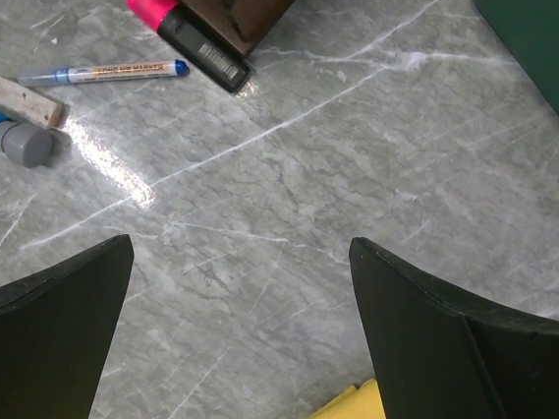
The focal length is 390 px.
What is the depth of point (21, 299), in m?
0.084
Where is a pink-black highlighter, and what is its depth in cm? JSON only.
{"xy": [181, 27], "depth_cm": 28.6}
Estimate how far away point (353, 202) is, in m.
0.303
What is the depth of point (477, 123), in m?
0.291
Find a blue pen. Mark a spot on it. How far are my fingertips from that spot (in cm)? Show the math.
Where the fingertips would meet: pixel (238, 244), depth ≈ 14.9 cm
Blue pen: pixel (102, 73), depth ≈ 30.0 cm
Ahead = object depth - fingertip depth = 30.0 - 14.9 = 15.1 cm
Right of the fingertips ≈ -11.1 cm
Down from the fingertips ≈ -11.4 cm
Straight-line distance = √(ahead² + right² + down²) = √(15.1² + (-11.1)² + (-11.4)²) = 21.9 cm
